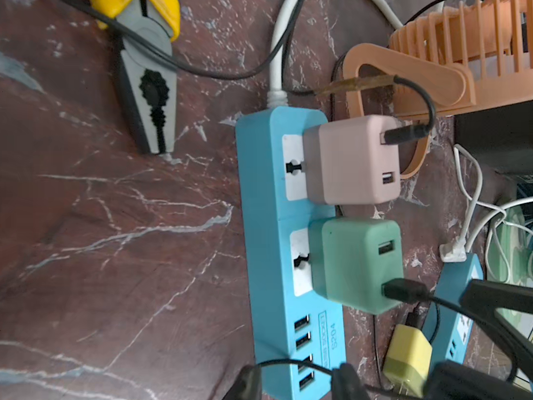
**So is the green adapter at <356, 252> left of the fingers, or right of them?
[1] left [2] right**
[2] right

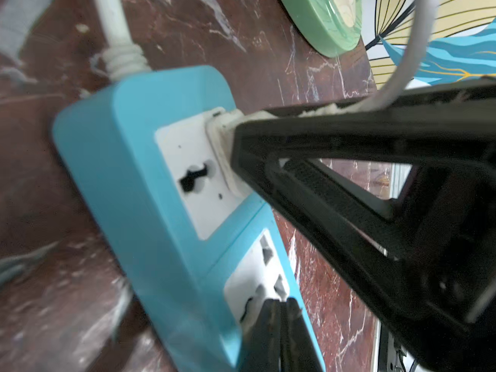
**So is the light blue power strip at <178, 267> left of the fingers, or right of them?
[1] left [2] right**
[1] left

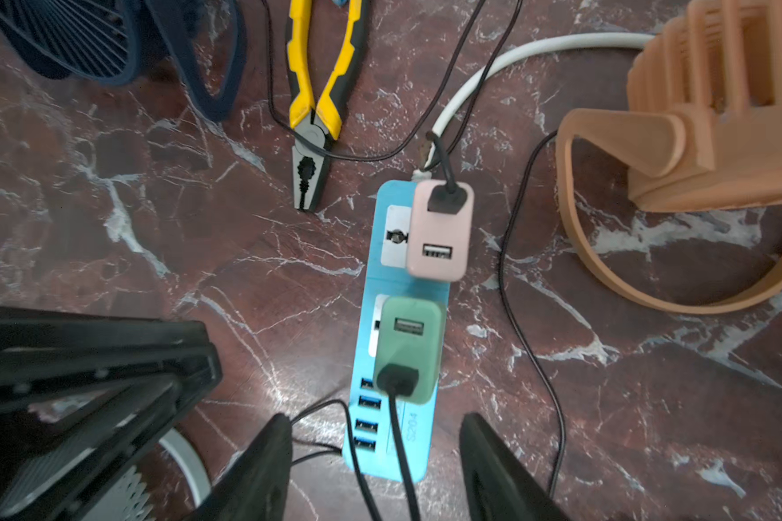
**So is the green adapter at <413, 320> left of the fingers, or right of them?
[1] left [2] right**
[2] right

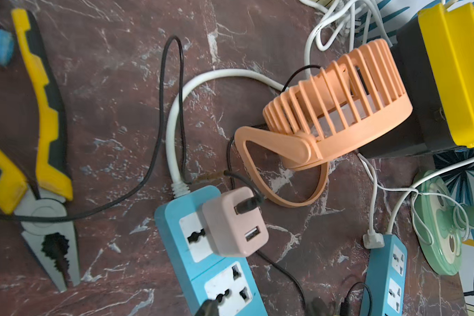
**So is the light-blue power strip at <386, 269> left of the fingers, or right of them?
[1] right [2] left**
[1] right

